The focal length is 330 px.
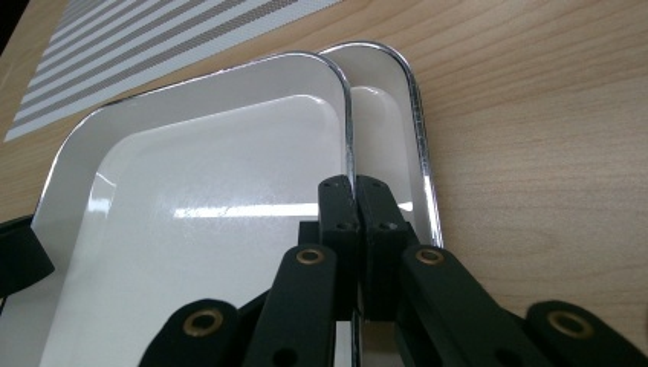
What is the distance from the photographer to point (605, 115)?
0.327 ft

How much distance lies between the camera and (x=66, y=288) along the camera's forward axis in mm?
172

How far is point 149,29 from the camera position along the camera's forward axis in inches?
11.00

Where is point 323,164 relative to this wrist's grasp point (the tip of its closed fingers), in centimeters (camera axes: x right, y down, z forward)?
(-0.9, -1.4, 1.3)

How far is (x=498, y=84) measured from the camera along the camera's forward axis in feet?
0.390

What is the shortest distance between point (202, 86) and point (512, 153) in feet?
0.456

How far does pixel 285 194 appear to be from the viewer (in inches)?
5.09

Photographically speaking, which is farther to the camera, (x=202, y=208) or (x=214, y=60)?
(x=214, y=60)

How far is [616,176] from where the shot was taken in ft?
0.306

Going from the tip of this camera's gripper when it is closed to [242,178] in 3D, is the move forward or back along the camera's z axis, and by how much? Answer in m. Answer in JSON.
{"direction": "forward", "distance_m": 0.036}

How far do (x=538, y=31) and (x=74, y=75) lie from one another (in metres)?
0.390

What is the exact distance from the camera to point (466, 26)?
133mm

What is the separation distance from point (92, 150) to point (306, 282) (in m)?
0.184

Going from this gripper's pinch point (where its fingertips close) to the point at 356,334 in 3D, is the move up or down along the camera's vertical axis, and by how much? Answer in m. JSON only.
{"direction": "down", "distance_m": 0.029}

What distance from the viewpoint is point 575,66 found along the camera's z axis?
0.109 metres

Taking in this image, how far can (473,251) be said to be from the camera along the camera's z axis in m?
0.104

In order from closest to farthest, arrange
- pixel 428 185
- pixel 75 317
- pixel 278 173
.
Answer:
pixel 428 185 → pixel 278 173 → pixel 75 317

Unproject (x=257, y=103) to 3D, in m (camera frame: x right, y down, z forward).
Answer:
(-0.032, -0.039, 0.163)

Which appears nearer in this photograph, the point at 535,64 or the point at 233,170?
the point at 535,64

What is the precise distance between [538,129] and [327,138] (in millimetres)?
72

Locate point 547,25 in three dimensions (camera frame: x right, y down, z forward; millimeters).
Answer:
(80, -56, 118)

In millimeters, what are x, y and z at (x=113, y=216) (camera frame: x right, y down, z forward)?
(-113, 18, 178)

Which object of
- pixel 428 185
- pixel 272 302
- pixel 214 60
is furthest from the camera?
pixel 214 60

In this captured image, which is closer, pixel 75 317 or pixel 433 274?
pixel 433 274

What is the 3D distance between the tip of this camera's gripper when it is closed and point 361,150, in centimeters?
1.9

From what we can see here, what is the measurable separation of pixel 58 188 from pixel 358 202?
172 mm

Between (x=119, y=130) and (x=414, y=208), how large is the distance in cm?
17.5
